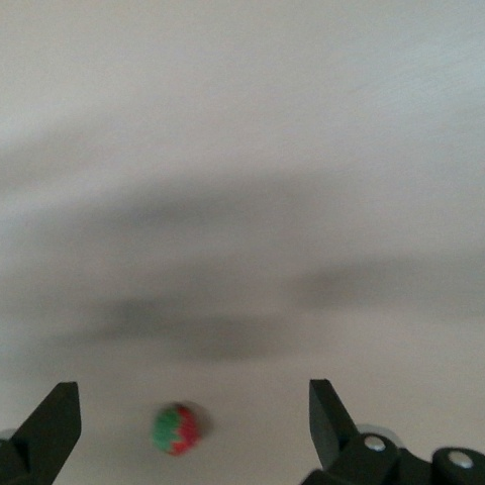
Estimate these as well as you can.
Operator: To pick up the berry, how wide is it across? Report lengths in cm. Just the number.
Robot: 3.6
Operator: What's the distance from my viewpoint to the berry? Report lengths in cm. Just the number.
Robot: 27.4
